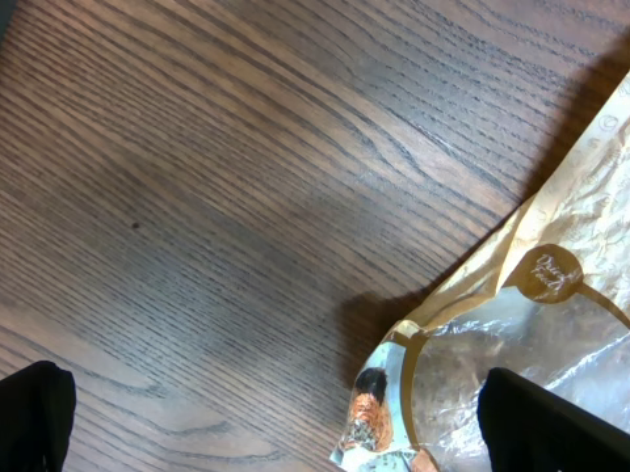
Prompt: So is the brown snack bag at (x=557, y=308) left of the fingers, or right of them?
Response: Right.

Prompt: How far in the gripper's pointing direction does the brown snack bag at (x=557, y=308) lie beyond the fingertips? Report lengths in inches.
Response: 2.4 in.

